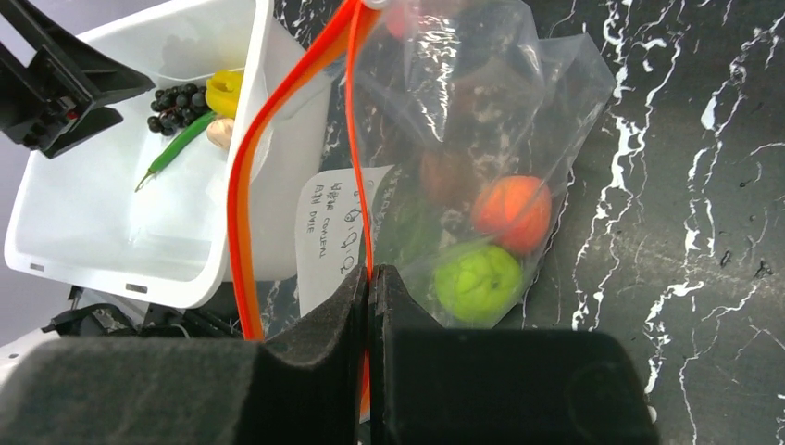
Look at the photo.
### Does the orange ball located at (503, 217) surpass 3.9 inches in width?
no

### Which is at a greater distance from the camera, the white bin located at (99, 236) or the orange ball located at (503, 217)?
the white bin

